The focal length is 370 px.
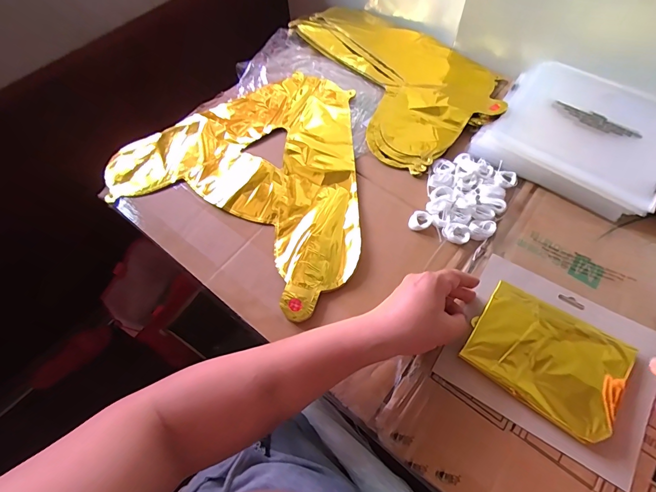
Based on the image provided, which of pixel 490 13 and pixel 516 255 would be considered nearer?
pixel 516 255

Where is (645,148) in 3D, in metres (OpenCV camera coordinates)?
(0.426, -0.130, 0.490)

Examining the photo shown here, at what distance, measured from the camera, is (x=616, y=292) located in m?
0.418

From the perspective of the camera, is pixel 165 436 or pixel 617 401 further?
pixel 617 401

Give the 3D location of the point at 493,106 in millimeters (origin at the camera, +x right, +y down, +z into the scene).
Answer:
(246, -207, 543)

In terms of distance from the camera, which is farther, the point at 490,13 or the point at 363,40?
the point at 363,40

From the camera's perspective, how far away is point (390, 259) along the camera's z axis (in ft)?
1.463

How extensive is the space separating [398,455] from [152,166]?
52.3cm

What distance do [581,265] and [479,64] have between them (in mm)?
389

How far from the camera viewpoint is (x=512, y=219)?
474 millimetres

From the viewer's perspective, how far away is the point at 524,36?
589mm

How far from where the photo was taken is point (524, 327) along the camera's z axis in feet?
1.295

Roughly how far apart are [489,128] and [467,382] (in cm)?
34.8

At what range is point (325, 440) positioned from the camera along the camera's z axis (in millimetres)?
548

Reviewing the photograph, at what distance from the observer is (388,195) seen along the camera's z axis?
1.626ft

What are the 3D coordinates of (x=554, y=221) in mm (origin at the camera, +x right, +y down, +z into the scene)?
(292, -32, 471)

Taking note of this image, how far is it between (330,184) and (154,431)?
35.4cm

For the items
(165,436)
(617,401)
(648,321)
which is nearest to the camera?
(165,436)

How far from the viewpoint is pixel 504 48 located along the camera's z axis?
608 mm

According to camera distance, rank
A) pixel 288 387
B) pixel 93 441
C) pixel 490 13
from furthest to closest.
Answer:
pixel 490 13
pixel 288 387
pixel 93 441

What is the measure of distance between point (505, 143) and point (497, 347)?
27.7 cm

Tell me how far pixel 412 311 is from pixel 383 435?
135mm

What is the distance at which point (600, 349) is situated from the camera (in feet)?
1.232
